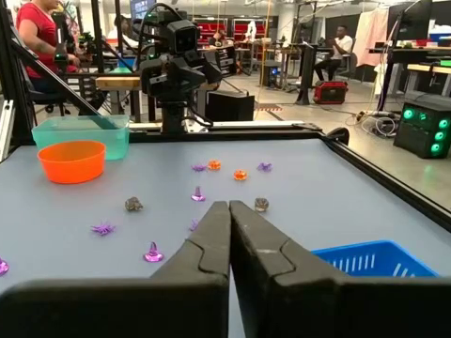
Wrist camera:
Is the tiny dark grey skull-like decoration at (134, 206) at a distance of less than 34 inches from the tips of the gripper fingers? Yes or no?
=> yes
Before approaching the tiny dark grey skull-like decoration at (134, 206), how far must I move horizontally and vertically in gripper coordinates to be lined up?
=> left by 3.9 inches and down by 5.9 inches
